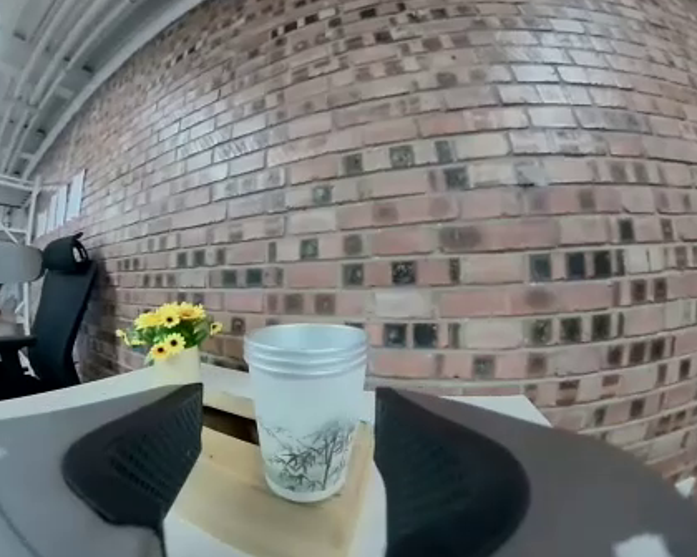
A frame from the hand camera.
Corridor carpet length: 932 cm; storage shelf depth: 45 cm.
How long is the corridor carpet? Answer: 932 cm
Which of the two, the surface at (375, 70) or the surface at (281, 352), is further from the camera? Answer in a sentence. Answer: The surface at (375, 70) is the farther one.
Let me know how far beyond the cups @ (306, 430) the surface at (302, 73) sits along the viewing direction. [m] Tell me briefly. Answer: By about 0.403 meters.
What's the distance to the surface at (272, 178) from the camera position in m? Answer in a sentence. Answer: I'd estimate 0.526 meters.
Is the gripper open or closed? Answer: It is open.
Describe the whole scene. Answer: White nested cups with a grey bamboo print stand on a light wooden surface between two dark gripper fingers. Behind them are yellow flowers in a pale pot on a white table, and a brick wall fills the background. A black office chair is on the left, beneath a white ceiling with pipes.
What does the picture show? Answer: A gripper's two dark fingers are on either side of a stack of white cups with a bamboo design, in front of a brick wall.
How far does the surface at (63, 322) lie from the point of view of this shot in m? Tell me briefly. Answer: Depth: 0.536 meters.
